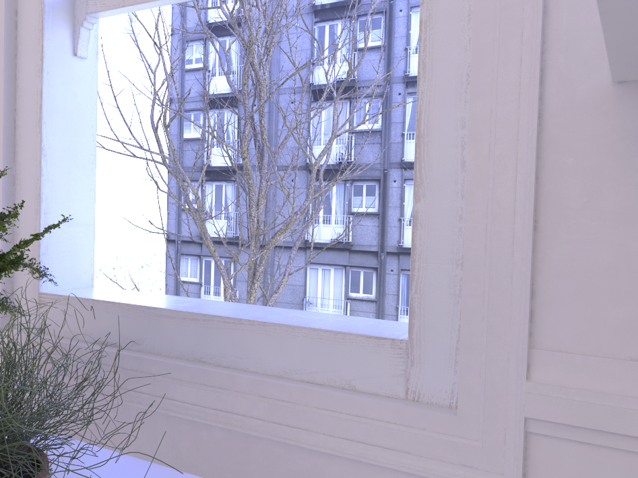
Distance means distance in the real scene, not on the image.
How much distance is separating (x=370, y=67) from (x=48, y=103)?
346 cm

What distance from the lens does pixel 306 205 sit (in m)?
3.13

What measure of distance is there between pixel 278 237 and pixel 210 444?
1.99 m

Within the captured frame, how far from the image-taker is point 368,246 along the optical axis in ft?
15.5

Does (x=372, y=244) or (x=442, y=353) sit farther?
(x=372, y=244)

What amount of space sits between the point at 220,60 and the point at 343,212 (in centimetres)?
178

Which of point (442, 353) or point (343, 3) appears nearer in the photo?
point (442, 353)

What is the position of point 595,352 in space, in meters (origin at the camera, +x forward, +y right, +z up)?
(0.91, 0.42, -0.17)

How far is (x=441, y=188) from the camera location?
1.05 meters

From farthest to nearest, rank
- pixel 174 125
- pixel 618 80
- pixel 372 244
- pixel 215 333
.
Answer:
pixel 174 125 > pixel 372 244 > pixel 215 333 > pixel 618 80

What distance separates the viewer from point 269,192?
5.14m

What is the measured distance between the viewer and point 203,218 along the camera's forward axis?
2.97 metres

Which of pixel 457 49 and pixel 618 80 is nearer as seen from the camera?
pixel 618 80

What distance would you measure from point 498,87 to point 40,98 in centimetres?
118

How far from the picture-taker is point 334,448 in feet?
3.61

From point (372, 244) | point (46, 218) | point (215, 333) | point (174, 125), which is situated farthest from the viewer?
point (174, 125)

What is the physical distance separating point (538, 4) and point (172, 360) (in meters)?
1.00

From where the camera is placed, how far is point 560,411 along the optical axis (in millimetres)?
908

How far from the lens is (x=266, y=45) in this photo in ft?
9.86

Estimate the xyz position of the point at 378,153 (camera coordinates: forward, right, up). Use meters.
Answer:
(4.66, 0.46, 0.67)

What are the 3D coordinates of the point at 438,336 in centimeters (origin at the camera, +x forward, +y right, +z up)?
(106, 21, -17)

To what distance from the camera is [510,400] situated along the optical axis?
96 cm

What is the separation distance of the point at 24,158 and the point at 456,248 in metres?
1.18
